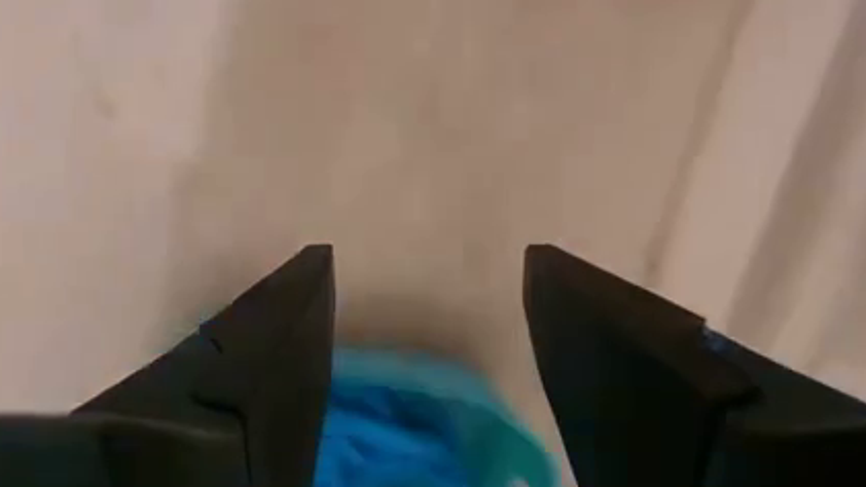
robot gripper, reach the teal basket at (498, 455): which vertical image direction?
Down
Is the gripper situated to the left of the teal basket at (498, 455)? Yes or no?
Yes
